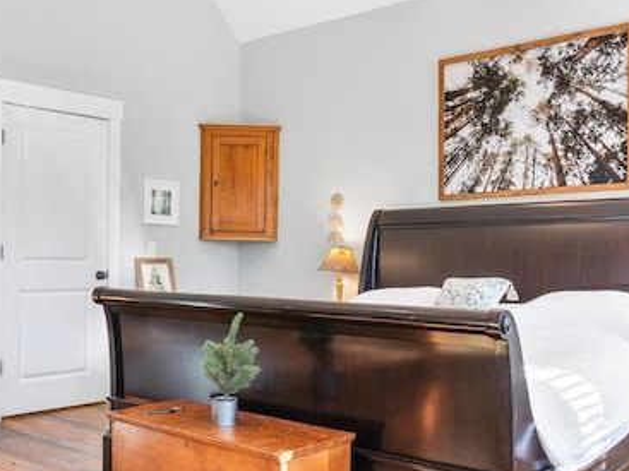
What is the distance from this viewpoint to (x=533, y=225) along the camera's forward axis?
461 cm

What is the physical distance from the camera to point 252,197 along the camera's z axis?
244 inches

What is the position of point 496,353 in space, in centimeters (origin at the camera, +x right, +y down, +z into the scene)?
(56, 37, 232)

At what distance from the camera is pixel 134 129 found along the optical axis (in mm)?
5725

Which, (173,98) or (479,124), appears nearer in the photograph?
(479,124)

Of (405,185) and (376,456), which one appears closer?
(376,456)

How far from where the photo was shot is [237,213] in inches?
244

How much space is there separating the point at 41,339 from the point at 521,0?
13.1 feet

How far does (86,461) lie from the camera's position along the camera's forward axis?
3894 mm

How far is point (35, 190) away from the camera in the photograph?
5109 millimetres

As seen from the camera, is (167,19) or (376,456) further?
(167,19)

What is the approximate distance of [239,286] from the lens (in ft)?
21.3

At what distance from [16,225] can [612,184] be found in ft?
12.6

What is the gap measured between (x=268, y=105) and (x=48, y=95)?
1.90 metres

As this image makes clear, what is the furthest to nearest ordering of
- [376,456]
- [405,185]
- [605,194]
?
1. [405,185]
2. [605,194]
3. [376,456]

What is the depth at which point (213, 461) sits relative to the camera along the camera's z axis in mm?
2484

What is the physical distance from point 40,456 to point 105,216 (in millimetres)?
2065

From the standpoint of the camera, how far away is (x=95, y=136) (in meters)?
5.46

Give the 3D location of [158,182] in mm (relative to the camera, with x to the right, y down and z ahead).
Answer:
(-1244, -423, 5905)

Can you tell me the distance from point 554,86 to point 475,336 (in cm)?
289

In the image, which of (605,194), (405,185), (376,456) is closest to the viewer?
(376,456)

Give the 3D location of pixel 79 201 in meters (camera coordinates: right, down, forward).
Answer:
(-1.71, -0.25, 5.37)

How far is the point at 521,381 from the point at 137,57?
434cm
